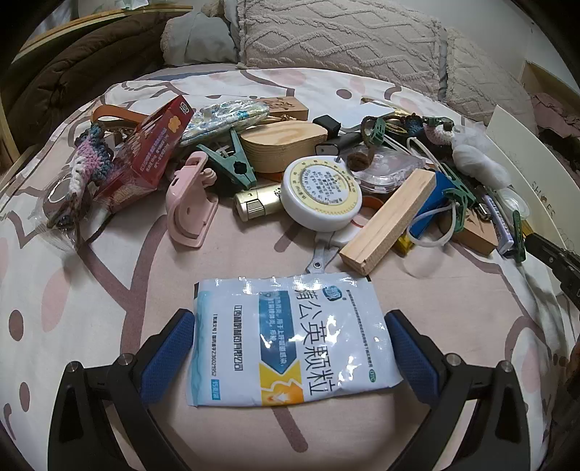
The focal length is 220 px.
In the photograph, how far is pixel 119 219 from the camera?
0.126 m

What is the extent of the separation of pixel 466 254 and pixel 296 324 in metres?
0.146

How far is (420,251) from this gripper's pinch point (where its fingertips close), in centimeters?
9.8

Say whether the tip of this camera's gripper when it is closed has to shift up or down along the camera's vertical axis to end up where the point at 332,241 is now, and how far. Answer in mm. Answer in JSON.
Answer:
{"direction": "up", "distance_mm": 39}

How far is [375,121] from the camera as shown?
19.8cm

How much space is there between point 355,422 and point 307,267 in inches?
3.37

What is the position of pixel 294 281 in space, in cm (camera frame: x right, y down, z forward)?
(0.3, 1.7, 11.5)

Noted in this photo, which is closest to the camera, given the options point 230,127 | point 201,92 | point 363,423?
point 363,423

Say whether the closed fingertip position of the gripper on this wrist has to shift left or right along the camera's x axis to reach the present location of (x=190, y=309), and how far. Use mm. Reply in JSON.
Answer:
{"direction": "left", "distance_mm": 48}

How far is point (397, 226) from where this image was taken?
12.2 cm

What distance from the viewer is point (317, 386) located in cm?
8.0

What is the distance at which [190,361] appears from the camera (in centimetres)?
8.5

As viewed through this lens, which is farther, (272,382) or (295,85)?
(295,85)

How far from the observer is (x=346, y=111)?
9.41 inches

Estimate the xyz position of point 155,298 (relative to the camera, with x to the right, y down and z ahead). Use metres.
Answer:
(-0.070, 0.026, 0.101)

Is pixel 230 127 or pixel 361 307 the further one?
pixel 230 127

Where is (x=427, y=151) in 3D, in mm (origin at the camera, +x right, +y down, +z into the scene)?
(131, -92, 165)

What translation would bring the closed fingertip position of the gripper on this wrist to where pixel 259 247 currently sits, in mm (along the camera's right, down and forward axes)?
(-17, -35, 0)

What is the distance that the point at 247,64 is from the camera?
1.598ft

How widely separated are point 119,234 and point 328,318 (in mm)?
141

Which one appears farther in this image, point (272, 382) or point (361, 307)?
point (361, 307)

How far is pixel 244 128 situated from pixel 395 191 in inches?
4.67

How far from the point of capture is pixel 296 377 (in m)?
0.082

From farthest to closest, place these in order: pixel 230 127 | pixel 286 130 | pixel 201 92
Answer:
pixel 201 92
pixel 286 130
pixel 230 127

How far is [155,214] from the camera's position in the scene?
0.427ft

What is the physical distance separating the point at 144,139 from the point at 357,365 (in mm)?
170

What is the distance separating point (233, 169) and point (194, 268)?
68 mm
